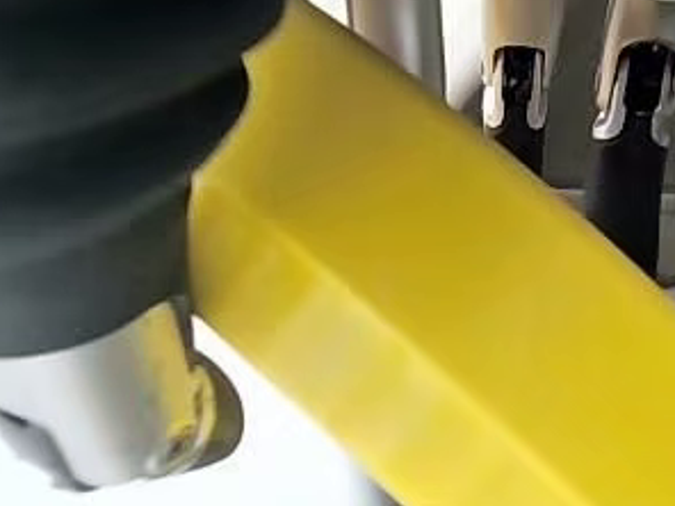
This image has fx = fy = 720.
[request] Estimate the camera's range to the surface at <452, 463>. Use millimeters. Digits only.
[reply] 87
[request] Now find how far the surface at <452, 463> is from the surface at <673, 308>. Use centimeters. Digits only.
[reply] 4
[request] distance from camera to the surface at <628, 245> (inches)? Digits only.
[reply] 5
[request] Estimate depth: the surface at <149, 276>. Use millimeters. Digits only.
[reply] 78
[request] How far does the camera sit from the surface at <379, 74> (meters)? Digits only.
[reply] 0.09
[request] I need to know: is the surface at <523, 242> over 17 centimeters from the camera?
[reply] No.
